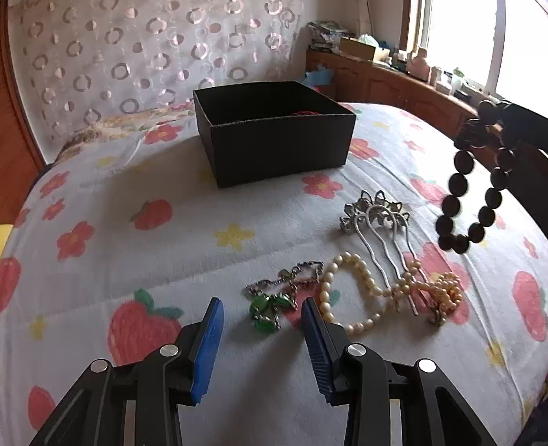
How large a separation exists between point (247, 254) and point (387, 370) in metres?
0.108

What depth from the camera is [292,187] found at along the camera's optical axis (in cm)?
20.3

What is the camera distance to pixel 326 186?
0.207m

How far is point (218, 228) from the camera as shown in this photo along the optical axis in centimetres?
16.7

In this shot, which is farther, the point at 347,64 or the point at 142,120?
the point at 347,64

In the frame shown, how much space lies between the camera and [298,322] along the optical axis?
12.2cm

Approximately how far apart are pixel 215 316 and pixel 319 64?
88.34 inches

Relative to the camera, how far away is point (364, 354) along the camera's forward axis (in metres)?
0.069

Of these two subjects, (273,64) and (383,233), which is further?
(273,64)

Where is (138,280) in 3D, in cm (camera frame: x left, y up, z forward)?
(8.6, -3.5, 13.4)

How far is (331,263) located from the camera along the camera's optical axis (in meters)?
0.147

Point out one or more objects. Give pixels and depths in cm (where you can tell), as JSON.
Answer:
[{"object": "open black box", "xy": [272, 133], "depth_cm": 17.8}, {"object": "pearl necklace", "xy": [362, 291]}, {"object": "dark bead bracelet", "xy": [472, 196]}, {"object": "silver hair comb", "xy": [378, 220], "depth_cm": 17.5}, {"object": "bed blanket", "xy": [153, 259], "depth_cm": 14.6}]

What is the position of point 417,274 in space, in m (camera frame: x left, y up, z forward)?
(-0.100, -0.034, 0.144)

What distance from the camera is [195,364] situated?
2.63 inches

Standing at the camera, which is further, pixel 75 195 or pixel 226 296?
pixel 75 195

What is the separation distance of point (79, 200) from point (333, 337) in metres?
0.260

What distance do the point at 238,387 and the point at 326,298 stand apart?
6.8cm

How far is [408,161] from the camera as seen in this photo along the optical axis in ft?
0.836
